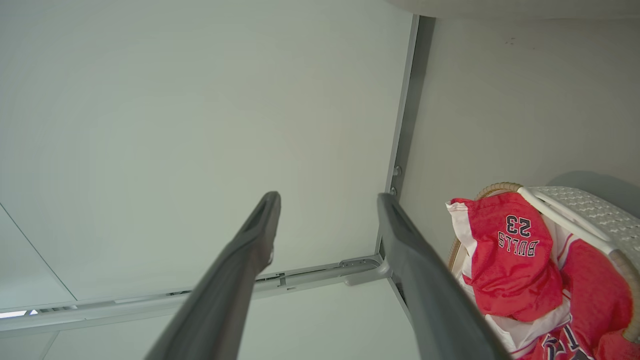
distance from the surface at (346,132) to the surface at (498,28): 423 millimeters
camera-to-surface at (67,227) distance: 722 millimeters
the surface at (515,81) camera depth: 459 millimeters
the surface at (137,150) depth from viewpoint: 666 millimeters
